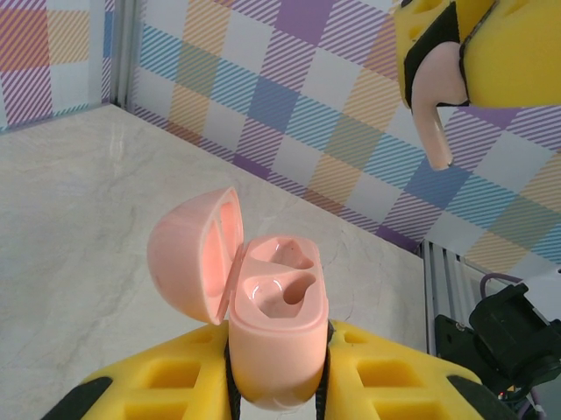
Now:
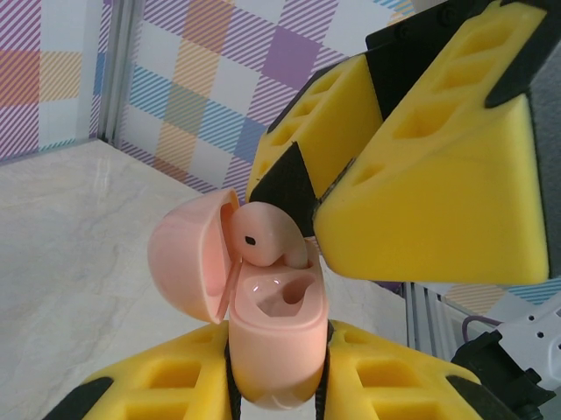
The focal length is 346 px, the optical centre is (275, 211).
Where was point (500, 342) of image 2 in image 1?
[525, 294]
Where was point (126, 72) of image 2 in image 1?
[135, 32]
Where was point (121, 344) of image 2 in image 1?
[143, 299]
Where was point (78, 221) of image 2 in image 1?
[96, 184]
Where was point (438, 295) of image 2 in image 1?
[457, 255]
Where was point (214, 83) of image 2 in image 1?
[225, 40]
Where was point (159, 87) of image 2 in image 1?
[169, 47]
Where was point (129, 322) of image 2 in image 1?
[150, 279]
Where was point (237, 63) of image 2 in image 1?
[248, 17]
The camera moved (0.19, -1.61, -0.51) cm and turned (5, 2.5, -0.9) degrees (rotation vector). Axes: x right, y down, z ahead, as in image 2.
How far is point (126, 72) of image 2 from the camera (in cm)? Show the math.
In image 1: (135, 32)
Lens distortion: small
With the camera's turn undone = (135, 32) rotated by (-5, -2.5, 0.9) degrees = (126, 64)
Parallax in y = 64 − 72 = -8 px, too small to triangulate
Depth by eye ≈ 72.2 cm
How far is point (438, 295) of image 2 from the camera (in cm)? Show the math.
In image 1: (457, 255)
Lens distortion: small
With the camera's turn undone = (457, 255) rotated by (-5, -2.5, 0.9) degrees = (440, 288)
Parallax in y = 288 − 295 = -7 px, too small to triangulate
Depth by eye ≈ 71.1 cm
